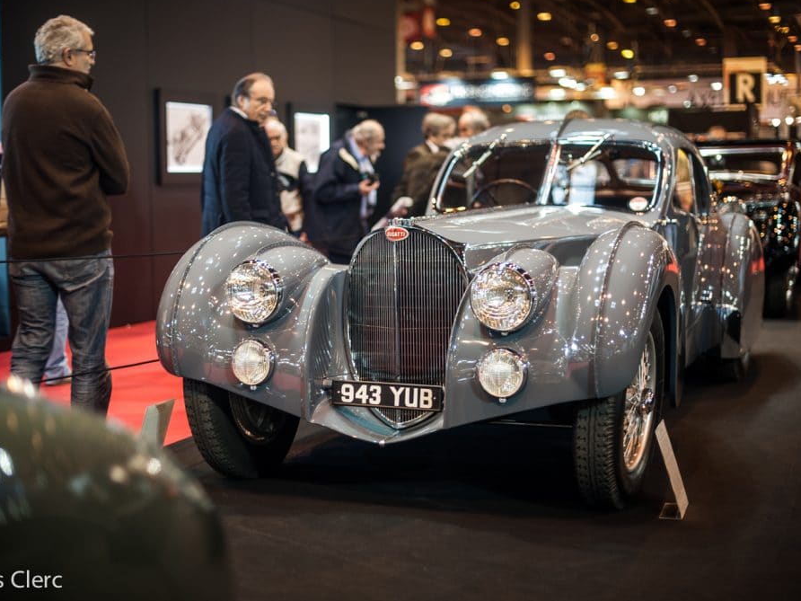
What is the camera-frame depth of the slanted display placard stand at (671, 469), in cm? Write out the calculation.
Opposite edges: (664, 419), (669, 520)
Actual size across the line of sight ~ 40.0 cm
Size in the image = sqrt((669 - 664)**2 + (520 - 419)**2) = 101 px
Focal length ~ 1070 px
Depth = focal length * actual size / size in the image = 1070 * 40.0 / 101 = 423.8 cm
